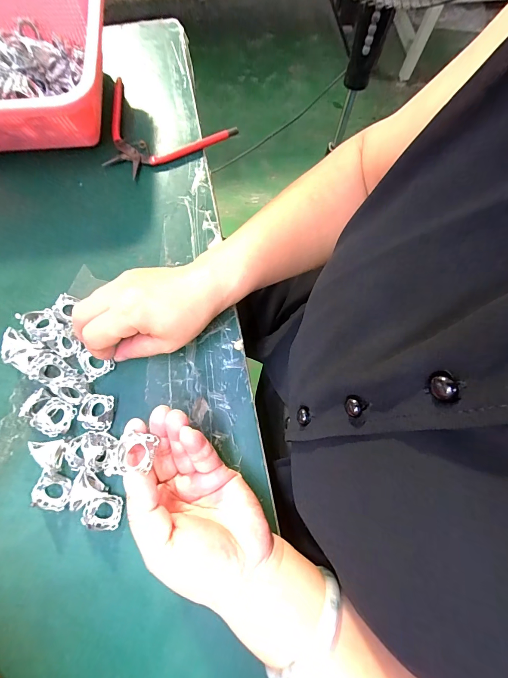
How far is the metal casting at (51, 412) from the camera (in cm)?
27.0
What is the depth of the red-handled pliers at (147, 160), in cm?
35.8
